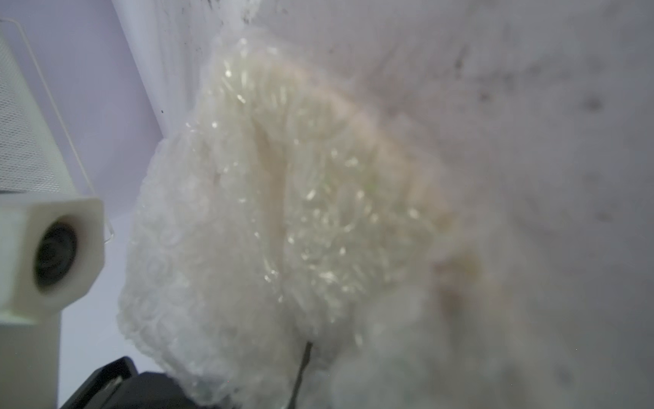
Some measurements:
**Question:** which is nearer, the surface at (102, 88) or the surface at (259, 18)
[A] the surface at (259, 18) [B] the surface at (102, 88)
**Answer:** [A] the surface at (259, 18)

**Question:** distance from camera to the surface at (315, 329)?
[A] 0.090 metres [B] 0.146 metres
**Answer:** [A] 0.090 metres

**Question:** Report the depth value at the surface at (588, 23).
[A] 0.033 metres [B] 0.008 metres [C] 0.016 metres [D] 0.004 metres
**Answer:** [A] 0.033 metres

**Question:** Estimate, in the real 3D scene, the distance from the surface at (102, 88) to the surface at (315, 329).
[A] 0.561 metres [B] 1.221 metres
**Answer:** [A] 0.561 metres

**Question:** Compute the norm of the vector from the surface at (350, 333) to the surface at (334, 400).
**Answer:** 0.018 metres.

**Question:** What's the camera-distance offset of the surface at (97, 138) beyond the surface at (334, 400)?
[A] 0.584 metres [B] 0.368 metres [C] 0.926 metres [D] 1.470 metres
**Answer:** [B] 0.368 metres

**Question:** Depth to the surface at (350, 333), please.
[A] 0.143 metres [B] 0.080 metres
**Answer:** [B] 0.080 metres

